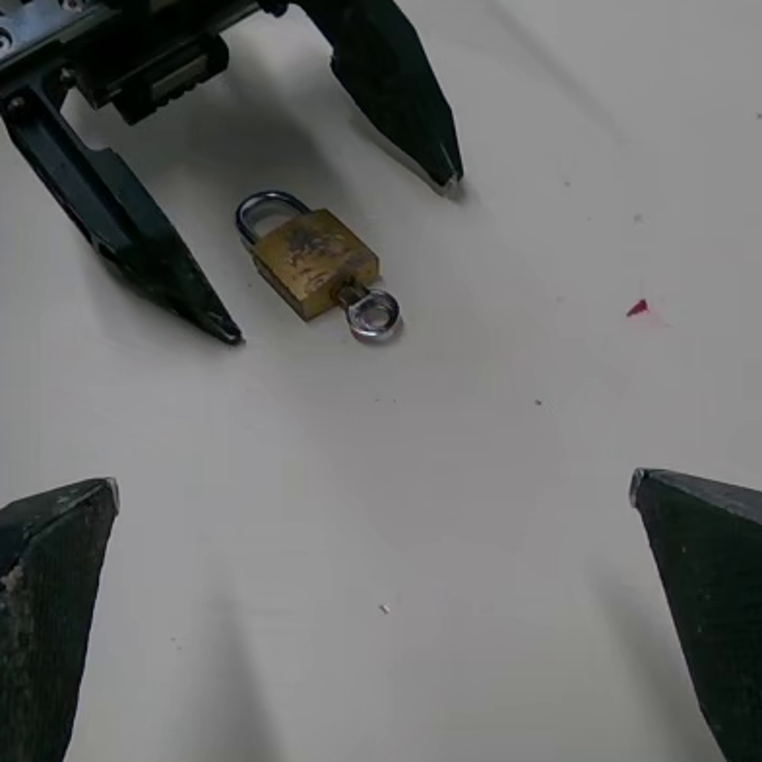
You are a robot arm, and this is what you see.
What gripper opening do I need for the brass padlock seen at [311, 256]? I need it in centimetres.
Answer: Best guess: 2.4 cm.
